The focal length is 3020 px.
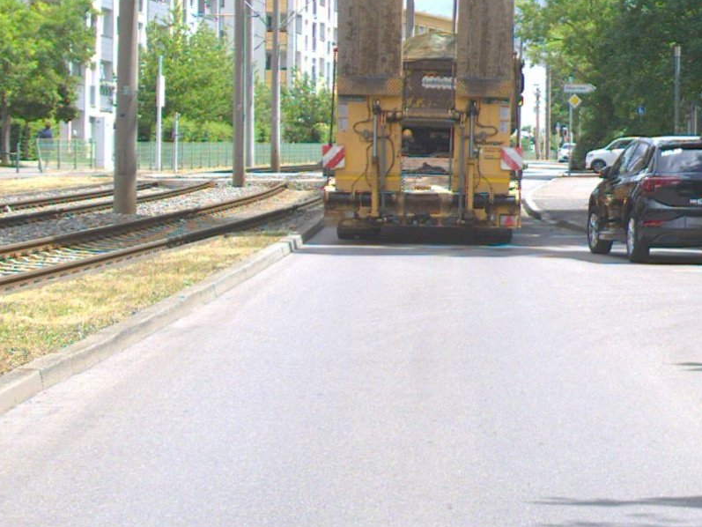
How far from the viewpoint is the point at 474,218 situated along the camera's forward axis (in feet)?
126

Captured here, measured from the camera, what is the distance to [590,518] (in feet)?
40.2

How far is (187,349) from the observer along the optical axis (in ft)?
68.6

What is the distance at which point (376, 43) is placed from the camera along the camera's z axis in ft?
125

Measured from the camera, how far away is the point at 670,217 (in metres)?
33.8

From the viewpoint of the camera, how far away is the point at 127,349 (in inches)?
780

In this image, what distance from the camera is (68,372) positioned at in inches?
700

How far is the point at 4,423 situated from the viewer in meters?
15.6

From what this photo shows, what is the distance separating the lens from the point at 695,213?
1315 inches
